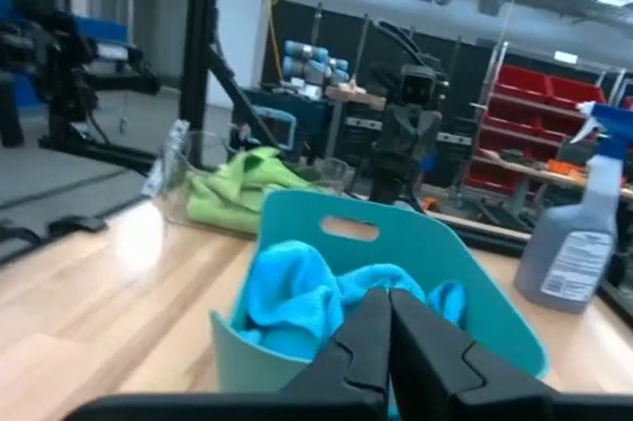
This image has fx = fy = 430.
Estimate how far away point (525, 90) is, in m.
3.589
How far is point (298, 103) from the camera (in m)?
2.541
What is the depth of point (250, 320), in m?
0.325
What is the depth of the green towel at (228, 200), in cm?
59.3
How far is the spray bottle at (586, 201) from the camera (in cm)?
54.4
